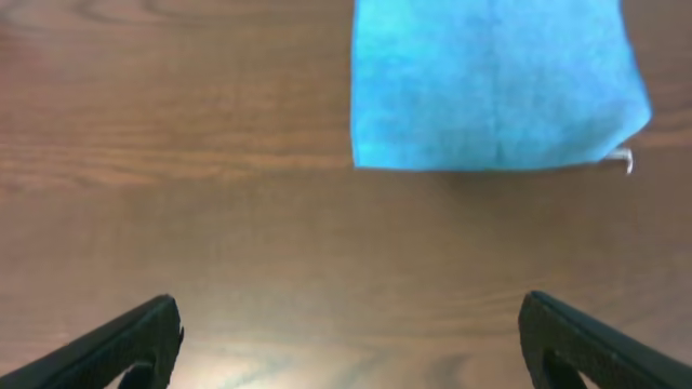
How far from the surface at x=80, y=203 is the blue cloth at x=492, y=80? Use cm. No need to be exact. Somewhere around 46 cm.
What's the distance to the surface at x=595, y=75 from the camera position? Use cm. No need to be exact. Roughly 36 cm from the viewpoint.
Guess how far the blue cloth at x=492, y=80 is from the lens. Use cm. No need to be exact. It's 37 cm away.
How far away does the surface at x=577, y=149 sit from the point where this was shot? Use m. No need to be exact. It's 0.34 m away.
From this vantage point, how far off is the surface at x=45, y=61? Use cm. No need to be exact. Roughly 43 cm.
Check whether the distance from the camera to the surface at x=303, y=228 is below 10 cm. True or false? false
